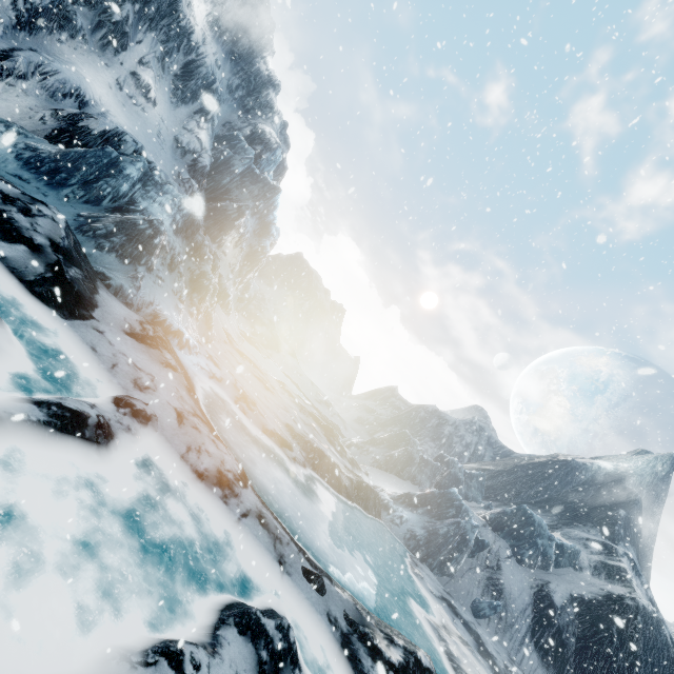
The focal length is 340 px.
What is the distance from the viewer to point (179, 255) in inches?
706

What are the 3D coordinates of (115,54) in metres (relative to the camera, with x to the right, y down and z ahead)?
(-14.53, -18.54, 22.09)

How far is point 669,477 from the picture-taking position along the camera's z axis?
48.6 metres

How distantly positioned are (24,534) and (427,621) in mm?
16576

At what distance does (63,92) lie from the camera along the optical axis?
16391mm

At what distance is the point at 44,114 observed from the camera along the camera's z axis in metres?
14.9

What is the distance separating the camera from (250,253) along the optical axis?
36438mm

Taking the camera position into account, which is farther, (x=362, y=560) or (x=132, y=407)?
(x=362, y=560)

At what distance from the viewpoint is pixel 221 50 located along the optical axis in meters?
34.3

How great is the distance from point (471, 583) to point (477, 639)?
27.8ft

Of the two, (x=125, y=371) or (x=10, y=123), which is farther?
(x=10, y=123)

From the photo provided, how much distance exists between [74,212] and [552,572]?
141ft

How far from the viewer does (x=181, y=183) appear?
26297 mm

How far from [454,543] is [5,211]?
32855 millimetres

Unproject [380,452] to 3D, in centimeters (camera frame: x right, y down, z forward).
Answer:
(550, 1451, 4241)

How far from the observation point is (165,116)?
26469 mm

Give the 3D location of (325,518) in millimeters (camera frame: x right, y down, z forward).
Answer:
(-498, 8183, 15180)

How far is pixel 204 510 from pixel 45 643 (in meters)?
4.01

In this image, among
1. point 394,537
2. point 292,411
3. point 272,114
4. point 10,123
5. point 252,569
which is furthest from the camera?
point 272,114

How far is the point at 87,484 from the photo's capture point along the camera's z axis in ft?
18.0

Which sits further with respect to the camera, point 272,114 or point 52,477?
point 272,114

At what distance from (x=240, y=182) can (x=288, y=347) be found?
43.0 meters

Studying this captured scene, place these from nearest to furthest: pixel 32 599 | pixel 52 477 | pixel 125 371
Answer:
pixel 32 599
pixel 52 477
pixel 125 371
